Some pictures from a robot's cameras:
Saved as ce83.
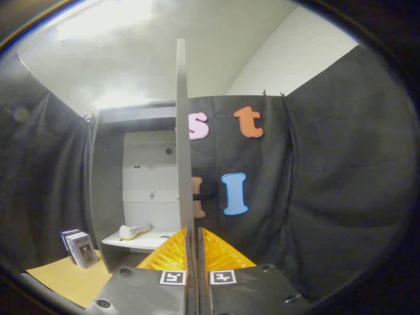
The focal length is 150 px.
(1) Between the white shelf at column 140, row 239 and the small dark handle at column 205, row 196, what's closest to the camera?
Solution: The white shelf
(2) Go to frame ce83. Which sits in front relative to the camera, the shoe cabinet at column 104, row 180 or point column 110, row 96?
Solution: The shoe cabinet at column 104, row 180
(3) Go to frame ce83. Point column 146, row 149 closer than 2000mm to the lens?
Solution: Yes
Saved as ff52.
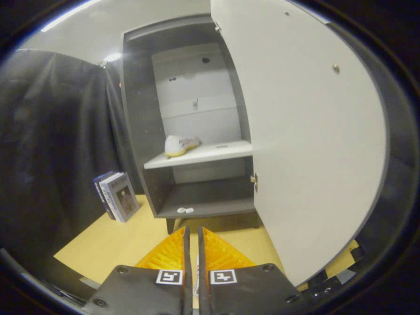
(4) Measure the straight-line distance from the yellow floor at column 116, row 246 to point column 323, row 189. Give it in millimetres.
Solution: 694mm
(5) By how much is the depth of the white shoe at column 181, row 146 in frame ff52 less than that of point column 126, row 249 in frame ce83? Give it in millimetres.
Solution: 110mm
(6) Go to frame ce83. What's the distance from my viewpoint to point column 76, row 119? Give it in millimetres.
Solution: 829mm
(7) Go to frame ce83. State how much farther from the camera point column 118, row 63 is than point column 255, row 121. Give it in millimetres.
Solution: 262mm
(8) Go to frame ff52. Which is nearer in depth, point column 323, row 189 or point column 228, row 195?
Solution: Point column 323, row 189
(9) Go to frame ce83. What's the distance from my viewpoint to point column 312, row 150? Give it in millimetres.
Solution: 848mm
